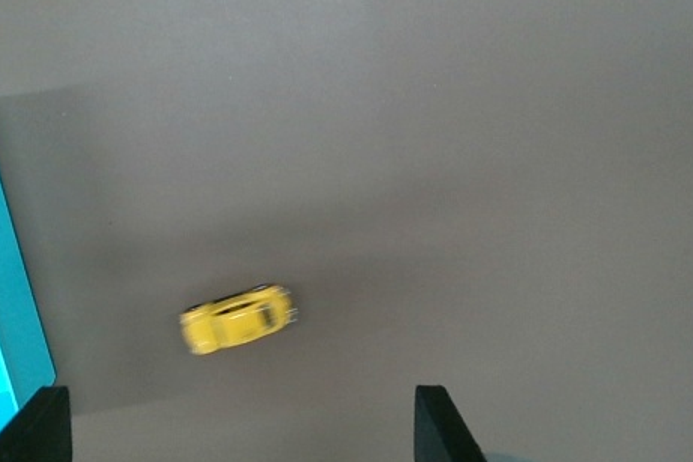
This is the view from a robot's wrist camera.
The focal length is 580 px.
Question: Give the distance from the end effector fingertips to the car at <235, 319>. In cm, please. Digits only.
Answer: 40.8

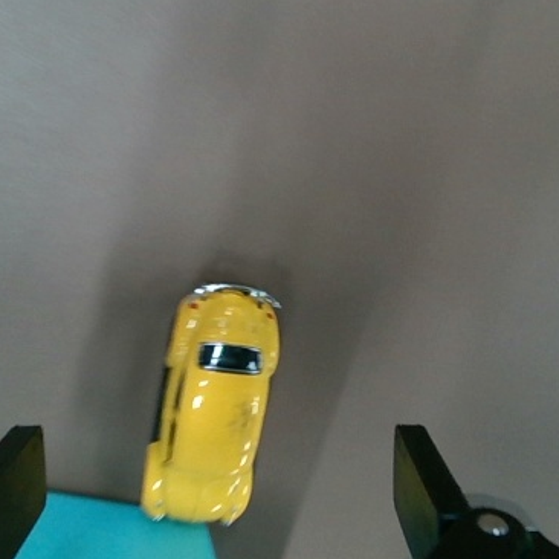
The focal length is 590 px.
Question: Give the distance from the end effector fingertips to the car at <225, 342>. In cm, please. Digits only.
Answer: 6.2

